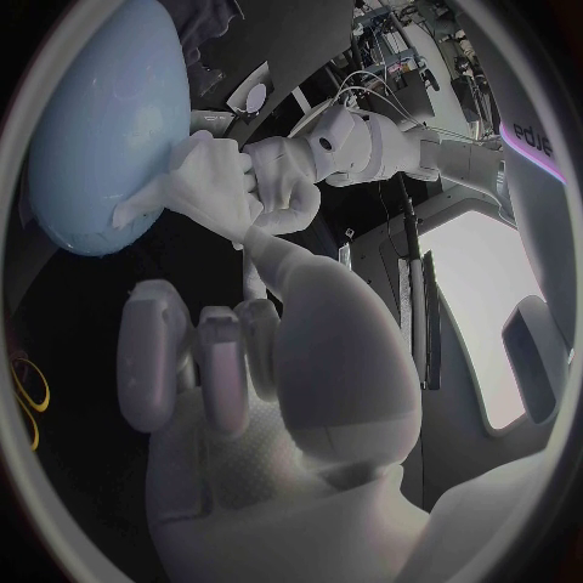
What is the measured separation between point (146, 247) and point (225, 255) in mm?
419

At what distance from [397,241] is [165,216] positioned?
8.411 feet

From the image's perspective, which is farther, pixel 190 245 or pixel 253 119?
pixel 190 245

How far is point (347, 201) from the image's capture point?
7.987 ft

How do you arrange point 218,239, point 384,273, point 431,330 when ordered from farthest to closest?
point 384,273 → point 218,239 → point 431,330

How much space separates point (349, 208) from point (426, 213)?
1338 millimetres

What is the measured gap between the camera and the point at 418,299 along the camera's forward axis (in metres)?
0.434

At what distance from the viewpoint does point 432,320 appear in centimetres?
39.0

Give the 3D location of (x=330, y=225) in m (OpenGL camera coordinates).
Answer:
(0.772, 0.934, -2.723)

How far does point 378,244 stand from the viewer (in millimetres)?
2246

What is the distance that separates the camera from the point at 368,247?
2373mm

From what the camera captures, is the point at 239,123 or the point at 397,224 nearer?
the point at 239,123

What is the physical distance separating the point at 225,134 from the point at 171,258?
0.462 meters

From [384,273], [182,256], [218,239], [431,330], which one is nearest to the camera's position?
[431,330]

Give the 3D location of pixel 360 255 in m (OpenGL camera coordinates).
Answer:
(1.164, 0.459, -2.430)

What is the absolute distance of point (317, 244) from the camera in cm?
208.7

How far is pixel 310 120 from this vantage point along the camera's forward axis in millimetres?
1037

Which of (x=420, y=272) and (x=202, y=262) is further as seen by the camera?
(x=202, y=262)

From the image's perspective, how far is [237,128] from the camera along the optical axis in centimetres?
44.0

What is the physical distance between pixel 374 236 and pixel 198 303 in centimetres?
265.3

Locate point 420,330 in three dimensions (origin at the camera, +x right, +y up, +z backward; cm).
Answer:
(41.4, -9.8, -40.1)

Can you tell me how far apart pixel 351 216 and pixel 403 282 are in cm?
240.6

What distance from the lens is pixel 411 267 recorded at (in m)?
0.479
